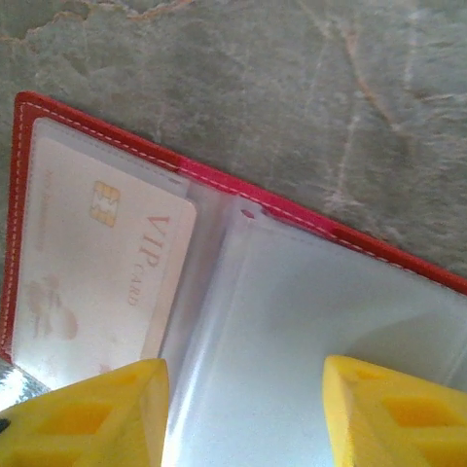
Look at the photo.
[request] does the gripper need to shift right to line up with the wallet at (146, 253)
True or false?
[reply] False.
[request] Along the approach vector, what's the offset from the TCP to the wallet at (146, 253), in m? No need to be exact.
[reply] 0.02 m.
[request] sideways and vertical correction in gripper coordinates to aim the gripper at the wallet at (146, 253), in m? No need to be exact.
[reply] Left 0.03 m, up 0.02 m.
